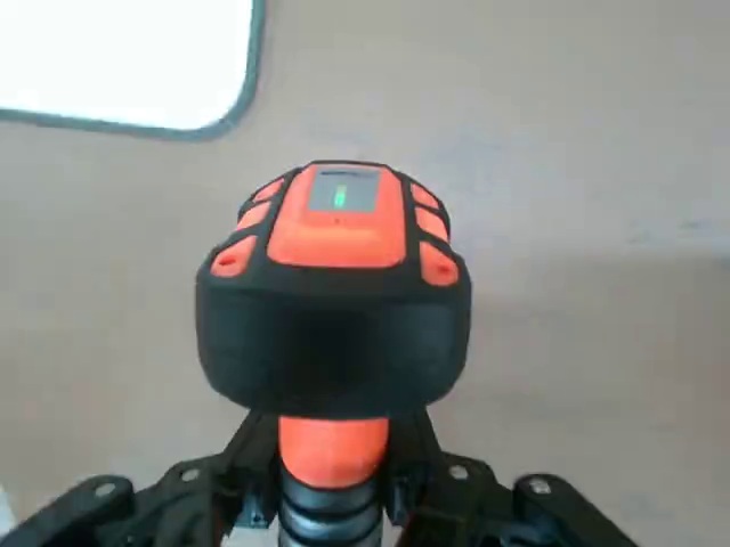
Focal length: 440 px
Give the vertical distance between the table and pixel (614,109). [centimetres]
0
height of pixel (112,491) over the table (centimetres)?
20
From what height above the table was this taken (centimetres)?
29
